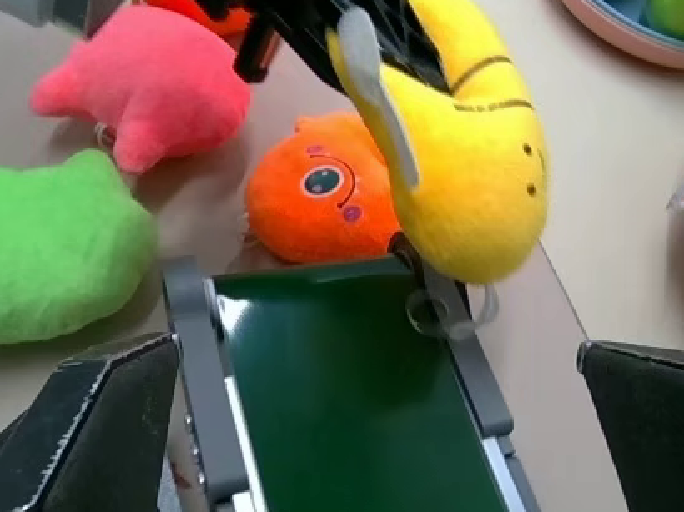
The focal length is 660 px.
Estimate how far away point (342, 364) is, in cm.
23.5
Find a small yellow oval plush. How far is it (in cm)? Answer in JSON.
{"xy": [464, 150], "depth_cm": 19.1}
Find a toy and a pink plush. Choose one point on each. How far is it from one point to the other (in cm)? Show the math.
Toy: pixel (19, 256), depth ~ 24.8 cm
Pink plush: pixel (155, 79), depth ~ 30.2 cm
Gap across the image ~ 9.4 cm
Depth gap = 30.2 - 24.8 = 5.4 cm
Distance = sqrt(gap across the image**2 + depth gap**2) = sqrt(9.4**2 + 5.4**2) = 10.8 cm
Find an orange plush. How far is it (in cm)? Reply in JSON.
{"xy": [319, 192], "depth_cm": 29.6}
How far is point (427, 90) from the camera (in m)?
0.190
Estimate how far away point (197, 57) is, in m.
0.315
